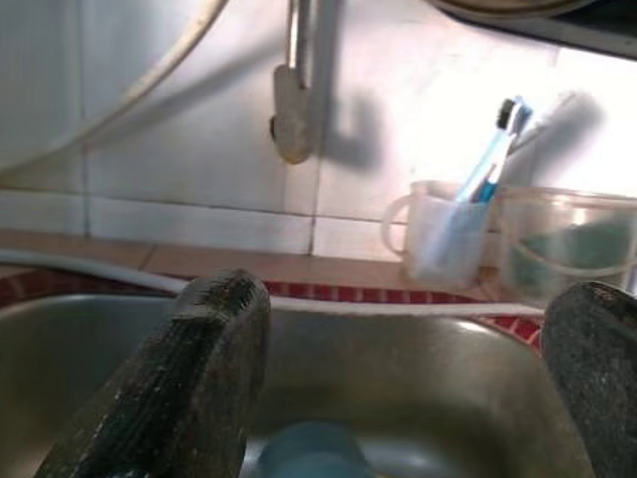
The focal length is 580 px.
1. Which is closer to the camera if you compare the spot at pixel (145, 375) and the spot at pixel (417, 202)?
The spot at pixel (145, 375).
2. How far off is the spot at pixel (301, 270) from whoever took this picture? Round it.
Around 0.49 m.
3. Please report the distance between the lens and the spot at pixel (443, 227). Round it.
Around 0.45 m.
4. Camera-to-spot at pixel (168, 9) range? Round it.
Around 0.45 m.
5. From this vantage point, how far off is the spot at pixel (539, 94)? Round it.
Around 0.48 m.
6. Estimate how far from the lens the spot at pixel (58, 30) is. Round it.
Around 0.45 m.
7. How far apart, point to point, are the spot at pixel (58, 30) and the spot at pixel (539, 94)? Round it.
Around 0.39 m.
